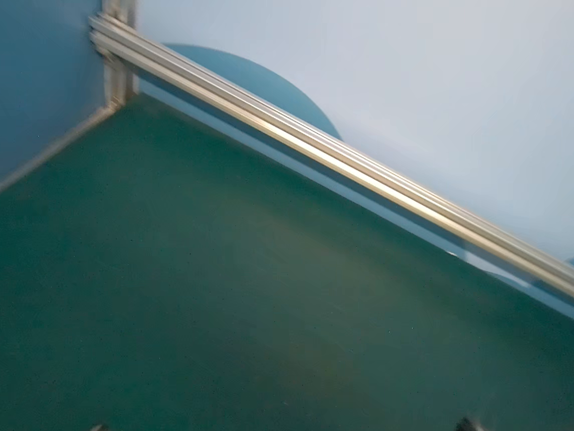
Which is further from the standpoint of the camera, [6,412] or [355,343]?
[355,343]

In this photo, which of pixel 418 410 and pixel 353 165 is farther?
pixel 353 165

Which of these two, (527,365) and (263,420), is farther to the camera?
(527,365)

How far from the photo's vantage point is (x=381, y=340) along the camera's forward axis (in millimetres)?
402

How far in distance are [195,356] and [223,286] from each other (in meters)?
0.080

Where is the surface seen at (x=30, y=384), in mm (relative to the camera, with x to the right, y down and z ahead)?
(-203, 125, 254)

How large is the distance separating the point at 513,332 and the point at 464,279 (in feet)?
0.314

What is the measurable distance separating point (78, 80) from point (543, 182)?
66.3 centimetres

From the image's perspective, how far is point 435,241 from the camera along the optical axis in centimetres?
56.8

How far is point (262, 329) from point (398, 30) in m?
0.365

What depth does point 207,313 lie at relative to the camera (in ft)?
1.126

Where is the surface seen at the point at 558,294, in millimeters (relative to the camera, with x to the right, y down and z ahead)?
(455, 126, 563)

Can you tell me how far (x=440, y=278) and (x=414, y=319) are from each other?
0.350 ft

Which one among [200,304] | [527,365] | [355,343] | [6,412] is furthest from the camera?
[527,365]

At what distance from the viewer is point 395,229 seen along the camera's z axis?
0.554 metres

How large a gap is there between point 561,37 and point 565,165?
15.8cm

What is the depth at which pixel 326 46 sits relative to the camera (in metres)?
0.450

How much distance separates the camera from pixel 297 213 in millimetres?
491

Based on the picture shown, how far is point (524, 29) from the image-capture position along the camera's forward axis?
39.6 centimetres

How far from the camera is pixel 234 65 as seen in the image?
48.5cm

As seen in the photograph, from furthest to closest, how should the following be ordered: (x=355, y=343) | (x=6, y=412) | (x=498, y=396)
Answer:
(x=498, y=396) > (x=355, y=343) > (x=6, y=412)

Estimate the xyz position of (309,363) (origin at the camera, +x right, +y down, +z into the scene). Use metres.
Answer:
(0.024, 0.147, 0.348)

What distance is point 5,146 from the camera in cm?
38.8
